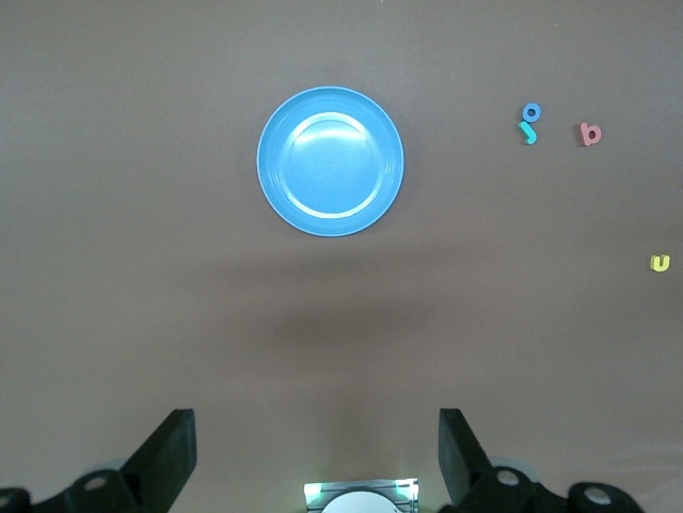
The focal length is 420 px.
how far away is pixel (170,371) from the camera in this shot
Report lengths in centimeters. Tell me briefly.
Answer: The camera is 64.4 centimeters from pixel (170,371).
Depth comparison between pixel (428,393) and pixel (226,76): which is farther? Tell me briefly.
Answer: Probably pixel (428,393).
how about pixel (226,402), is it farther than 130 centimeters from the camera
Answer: No.
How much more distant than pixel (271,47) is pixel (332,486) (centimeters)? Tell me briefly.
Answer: 15.8 centimeters farther.
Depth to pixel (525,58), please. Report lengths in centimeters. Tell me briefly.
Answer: Its depth is about 55.2 centimeters.
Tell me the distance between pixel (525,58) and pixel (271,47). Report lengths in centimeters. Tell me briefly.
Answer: Best guess: 34.0 centimeters.
